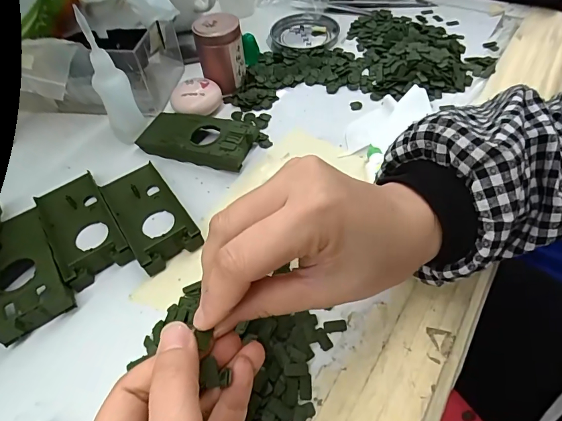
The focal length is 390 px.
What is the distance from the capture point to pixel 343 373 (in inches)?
8.94

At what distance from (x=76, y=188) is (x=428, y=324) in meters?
0.29

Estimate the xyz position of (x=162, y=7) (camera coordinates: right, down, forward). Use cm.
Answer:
(-10.3, -17.6, 33.7)

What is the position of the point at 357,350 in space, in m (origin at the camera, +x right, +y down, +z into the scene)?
(0.046, 0.085, 0.235)

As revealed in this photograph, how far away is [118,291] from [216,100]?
0.654 feet

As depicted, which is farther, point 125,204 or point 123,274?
point 125,204

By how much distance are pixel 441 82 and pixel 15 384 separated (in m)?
0.42

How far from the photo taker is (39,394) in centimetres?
23.2

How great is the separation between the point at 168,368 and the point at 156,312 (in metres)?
0.11

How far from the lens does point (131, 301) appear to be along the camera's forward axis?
0.873ft

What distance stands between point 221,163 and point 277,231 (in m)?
0.18

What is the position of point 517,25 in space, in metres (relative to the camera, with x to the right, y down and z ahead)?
(0.270, -0.211, 0.442)

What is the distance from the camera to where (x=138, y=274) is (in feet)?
0.90

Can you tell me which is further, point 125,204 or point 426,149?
point 125,204

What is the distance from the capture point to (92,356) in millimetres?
246

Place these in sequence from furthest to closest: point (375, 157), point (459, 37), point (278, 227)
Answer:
point (459, 37)
point (375, 157)
point (278, 227)

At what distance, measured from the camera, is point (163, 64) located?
426 millimetres

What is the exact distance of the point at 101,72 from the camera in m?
0.32

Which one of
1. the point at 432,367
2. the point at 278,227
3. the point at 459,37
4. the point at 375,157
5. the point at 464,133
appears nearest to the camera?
the point at 278,227

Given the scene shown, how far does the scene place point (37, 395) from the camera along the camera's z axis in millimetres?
232

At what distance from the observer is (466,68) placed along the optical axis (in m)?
0.39

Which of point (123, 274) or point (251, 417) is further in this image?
point (123, 274)

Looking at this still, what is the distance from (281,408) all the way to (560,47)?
17.12 inches
